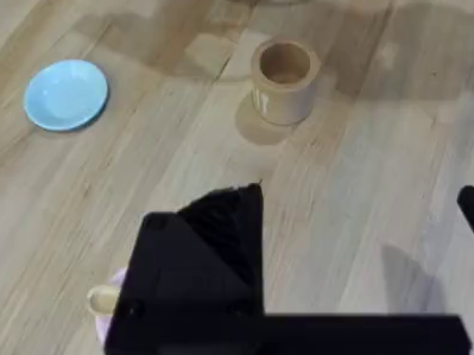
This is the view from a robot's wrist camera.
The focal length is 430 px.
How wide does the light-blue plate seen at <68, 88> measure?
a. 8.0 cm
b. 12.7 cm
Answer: a
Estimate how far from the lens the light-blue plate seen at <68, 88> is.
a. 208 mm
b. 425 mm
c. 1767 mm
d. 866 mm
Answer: b
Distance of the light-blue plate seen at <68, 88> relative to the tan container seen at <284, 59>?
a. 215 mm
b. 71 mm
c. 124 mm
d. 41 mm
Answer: a
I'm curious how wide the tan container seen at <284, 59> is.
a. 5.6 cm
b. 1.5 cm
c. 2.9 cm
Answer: a
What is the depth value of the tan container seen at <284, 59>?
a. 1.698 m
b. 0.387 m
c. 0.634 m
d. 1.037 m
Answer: b
